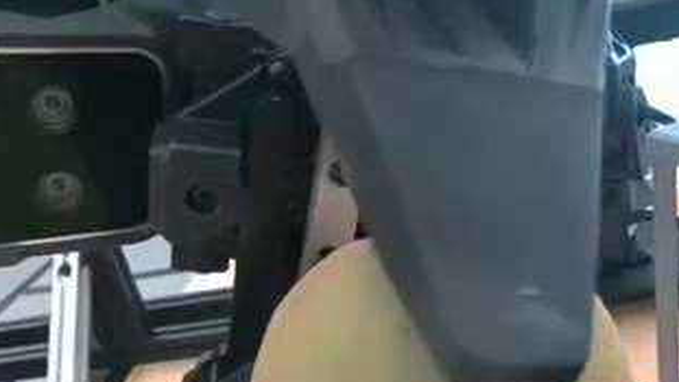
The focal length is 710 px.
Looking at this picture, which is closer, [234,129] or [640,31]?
[234,129]

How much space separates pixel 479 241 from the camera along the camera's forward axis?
2.47 inches

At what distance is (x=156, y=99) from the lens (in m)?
0.146

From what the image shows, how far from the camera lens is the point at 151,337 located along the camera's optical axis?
0.549 metres

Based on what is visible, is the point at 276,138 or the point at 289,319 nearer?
the point at 289,319

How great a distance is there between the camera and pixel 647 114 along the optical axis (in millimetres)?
432

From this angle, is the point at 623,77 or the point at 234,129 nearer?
the point at 234,129

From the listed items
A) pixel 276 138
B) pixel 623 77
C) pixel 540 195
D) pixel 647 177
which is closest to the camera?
pixel 540 195

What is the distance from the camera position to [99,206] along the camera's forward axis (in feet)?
0.496

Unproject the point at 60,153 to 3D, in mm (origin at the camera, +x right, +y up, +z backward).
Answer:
(-55, 7, -144)

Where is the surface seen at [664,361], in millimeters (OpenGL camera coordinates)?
(179, -93, -374)

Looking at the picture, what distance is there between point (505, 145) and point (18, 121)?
0.104 m

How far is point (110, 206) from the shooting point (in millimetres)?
152

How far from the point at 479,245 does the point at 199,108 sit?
9.0cm

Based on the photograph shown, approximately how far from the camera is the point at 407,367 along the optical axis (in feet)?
0.242

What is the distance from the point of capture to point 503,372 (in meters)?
0.059

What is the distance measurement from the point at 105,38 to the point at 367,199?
0.288ft

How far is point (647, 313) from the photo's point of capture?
0.450 m

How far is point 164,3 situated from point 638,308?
1.322 ft

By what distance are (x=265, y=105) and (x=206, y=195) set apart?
0.024 metres

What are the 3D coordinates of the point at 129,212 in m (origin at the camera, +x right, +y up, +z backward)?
(-0.045, -0.005, -0.154)

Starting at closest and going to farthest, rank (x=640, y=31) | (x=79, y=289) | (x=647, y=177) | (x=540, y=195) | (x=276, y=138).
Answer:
(x=540, y=195) → (x=276, y=138) → (x=647, y=177) → (x=79, y=289) → (x=640, y=31)
